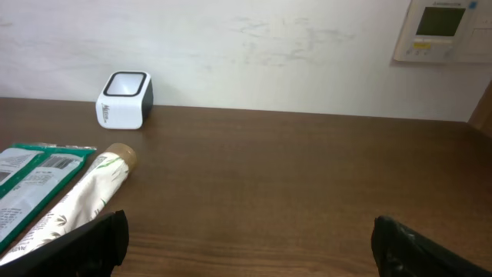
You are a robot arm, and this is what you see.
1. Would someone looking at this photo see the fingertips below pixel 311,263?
no
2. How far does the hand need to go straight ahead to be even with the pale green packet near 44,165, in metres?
0.245m
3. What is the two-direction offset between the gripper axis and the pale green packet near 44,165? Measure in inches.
left by 11.8in, down by 4.7in
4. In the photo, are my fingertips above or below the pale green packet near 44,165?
below
